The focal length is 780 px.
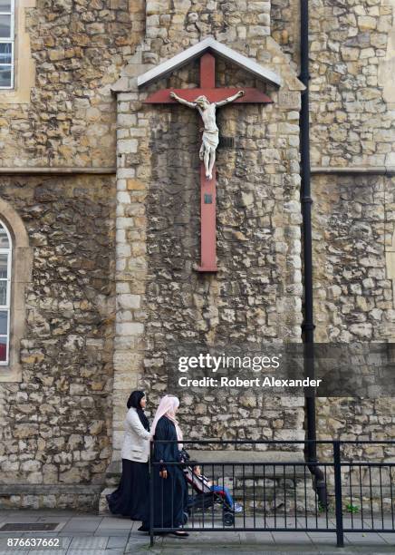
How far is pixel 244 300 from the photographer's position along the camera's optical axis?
1043 centimetres

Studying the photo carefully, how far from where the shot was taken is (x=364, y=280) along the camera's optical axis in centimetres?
1109

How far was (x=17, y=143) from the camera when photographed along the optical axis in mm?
11125

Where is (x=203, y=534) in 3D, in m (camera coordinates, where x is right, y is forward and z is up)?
(0.06, 8.47, -2.80)

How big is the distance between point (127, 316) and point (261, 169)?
8.96 feet

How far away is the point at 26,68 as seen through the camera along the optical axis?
1127cm

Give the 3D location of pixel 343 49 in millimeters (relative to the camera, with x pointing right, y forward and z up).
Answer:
(2155, 11438, 3357)

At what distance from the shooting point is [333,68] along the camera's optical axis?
11.4 metres

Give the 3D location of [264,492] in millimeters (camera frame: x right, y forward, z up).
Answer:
(783, 9125, -2529)

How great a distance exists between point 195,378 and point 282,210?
256cm

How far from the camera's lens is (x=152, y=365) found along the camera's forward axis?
405 inches

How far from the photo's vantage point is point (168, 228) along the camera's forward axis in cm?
1059

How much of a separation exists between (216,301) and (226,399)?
130 centimetres

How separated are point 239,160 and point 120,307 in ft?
8.50

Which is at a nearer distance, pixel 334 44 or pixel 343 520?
pixel 343 520

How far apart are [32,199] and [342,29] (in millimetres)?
5192

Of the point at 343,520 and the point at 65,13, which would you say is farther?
the point at 65,13

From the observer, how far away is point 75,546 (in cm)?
811

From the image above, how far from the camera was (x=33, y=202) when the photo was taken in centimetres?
1112

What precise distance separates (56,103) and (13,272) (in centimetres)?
251
